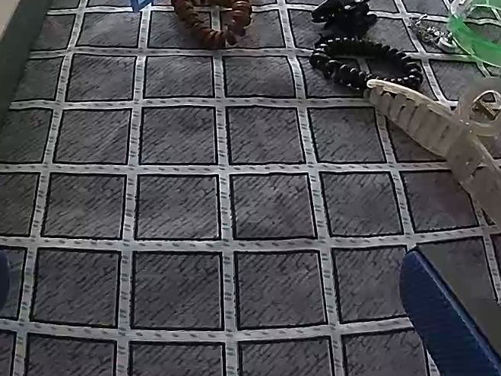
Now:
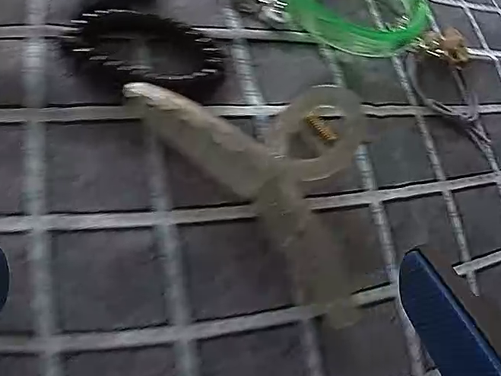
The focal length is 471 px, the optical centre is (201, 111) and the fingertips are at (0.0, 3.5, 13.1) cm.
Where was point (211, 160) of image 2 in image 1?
[421, 129]
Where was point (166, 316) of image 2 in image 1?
[400, 228]
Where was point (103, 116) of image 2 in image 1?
[347, 104]
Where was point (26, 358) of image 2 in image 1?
[309, 253]
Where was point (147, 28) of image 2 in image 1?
[367, 51]
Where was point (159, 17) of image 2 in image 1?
[375, 44]
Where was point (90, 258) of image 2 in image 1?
[347, 190]
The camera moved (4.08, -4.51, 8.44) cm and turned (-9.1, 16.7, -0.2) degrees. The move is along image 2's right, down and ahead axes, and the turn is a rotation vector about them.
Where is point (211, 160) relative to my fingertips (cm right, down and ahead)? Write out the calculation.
Same point in image 1: (421, 129)
Lens distortion: noticeable, but triangulation still works here
Corrected for the turn = (421, 129) rotated by (9.1, -16.7, 0.2) degrees = (271, 56)
Disparity in y = 56 - 160 = -104 px
Pixels from centre = 56 - 111 = -55 px
Depth = (focal length * move down - pixels from centre * move ahead) / disparity = (471 * (-4.51) - (-55) * 8.44) / (-104) = (-2124.21 - (-464.2)) / (-104) = -1660.01 / (-104) = 16.0 cm
Right of the camera = (x - centre x) * depth / focal length = (211 - 201) * 16.0 / 471 = 0.3 cm
Down from the camera = (y - centre y) * depth / focal length = (160 - 111) * 16.0 / 471 = 1.7 cm
Offset = (right, down, depth) - fingertips = (0.3, 1.7, 16.0) - (0.0, 3.5, 13.1) = (0.3, -1.8, 2.9) cm
Between the fingers? no
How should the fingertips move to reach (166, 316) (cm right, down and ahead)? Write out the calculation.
Same point in image 1: (400, 228)
Lens distortion: noticeable, but triangulation still works here
Corrected for the turn = (400, 228) rotated by (9.1, -16.7, 0.2) degrees = (249, 145)
Disparity in y = 145 - 316 = -171 px
Pixels from centre = 145 - 111 = 34 px
Depth = (focal length * move down - pixels from centre * move ahead) / disparity = (471 * (-4.51) - 34 * 8.44) / (-171) = (-2124.21 - 286.96) / (-171) = -2411.17 / (-171) = 14.1 cm
Right of the camera ≈ -1.1 cm
Down from the camera ≈ 6.6 cm
Offset = (right, down, depth) - fingertips = (-1.1, 6.6, 14.1) - (0.0, 3.5, 13.1) = (-1.1, 3.1, 1.0) cm
Between the fingers? no
